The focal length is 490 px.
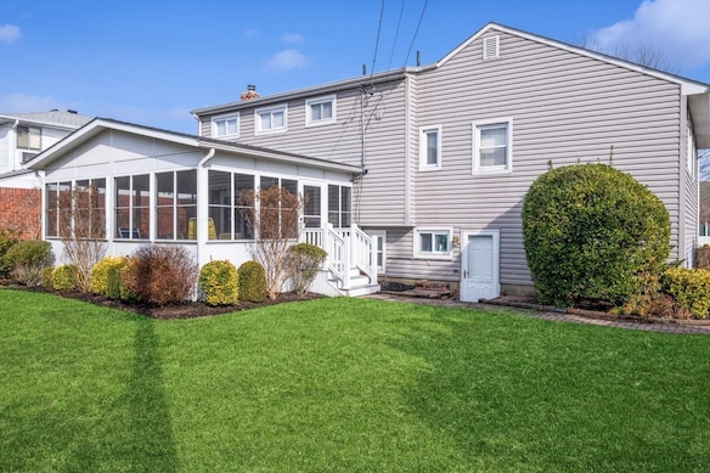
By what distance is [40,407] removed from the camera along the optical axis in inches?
181

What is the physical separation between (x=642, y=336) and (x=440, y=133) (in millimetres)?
7317

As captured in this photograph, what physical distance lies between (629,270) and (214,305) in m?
7.91

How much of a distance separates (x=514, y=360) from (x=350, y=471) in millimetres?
3355

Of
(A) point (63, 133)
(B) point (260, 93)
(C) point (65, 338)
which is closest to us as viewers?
(C) point (65, 338)

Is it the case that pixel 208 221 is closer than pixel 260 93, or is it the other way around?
pixel 208 221

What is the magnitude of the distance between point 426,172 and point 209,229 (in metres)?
5.88

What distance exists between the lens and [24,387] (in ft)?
16.9

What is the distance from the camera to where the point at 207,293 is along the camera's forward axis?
9.79 meters

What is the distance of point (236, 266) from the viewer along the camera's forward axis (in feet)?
35.5

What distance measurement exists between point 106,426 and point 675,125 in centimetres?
1104

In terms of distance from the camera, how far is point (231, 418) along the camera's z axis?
4.32 metres

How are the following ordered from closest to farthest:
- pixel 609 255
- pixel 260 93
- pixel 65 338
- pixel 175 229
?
pixel 65 338 → pixel 609 255 → pixel 175 229 → pixel 260 93

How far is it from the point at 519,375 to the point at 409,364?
1.27m

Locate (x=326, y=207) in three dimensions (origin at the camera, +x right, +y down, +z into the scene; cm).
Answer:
(-76, -78, 1314)

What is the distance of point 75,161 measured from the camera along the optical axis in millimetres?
13454

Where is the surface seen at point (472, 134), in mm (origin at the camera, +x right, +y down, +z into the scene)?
(2979, -2593, 12386)

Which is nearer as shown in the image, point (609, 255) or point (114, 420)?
point (114, 420)

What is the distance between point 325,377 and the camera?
17.8ft

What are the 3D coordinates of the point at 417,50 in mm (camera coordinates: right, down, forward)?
(1856, -5510, 14463)

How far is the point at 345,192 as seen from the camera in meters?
14.0

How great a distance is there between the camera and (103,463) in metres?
3.54
